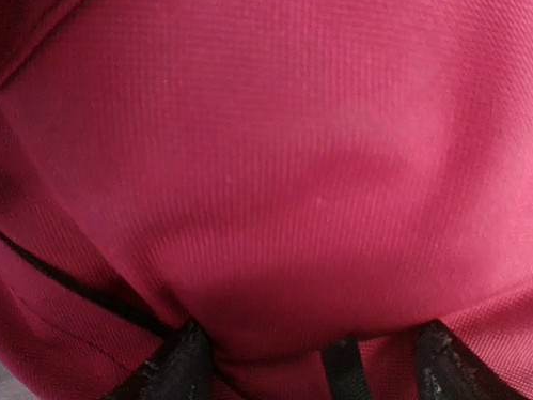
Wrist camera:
What's the offset between my fingertips and the black strap seen at (345,367), per axis of my own frame? Give it in centimetres. No need to be exact. Leave out the unit. Count right and down and forward as positive.
Answer: 1, 0, -1
